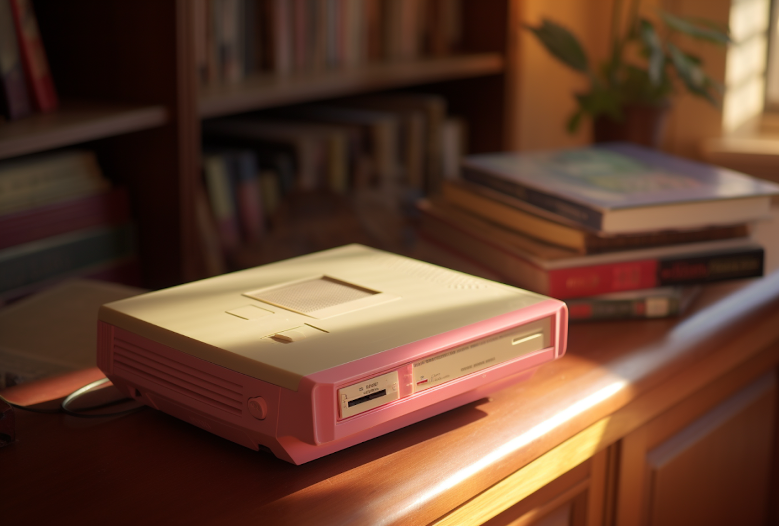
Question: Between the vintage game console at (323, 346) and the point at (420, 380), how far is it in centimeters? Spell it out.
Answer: eight centimetres

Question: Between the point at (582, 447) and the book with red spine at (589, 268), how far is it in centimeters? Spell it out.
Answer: twenty centimetres

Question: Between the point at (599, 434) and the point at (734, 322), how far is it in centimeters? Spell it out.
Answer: twenty-one centimetres

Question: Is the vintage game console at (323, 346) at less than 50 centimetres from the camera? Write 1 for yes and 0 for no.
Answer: 0

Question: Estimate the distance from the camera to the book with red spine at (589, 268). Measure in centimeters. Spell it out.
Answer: one hundred fourteen centimetres

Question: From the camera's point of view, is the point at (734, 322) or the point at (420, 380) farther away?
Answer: the point at (734, 322)

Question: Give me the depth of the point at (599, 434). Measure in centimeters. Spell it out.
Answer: one hundred one centimetres

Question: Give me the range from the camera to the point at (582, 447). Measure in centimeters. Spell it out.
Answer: one hundred centimetres

